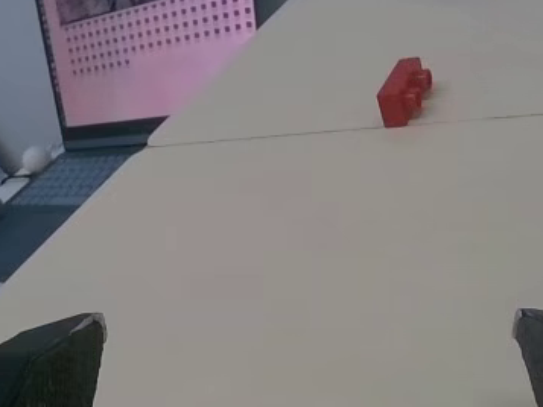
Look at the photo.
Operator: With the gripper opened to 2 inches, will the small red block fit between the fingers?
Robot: yep
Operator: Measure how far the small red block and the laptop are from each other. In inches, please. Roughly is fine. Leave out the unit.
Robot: 25
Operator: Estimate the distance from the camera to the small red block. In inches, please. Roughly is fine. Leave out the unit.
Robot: 11
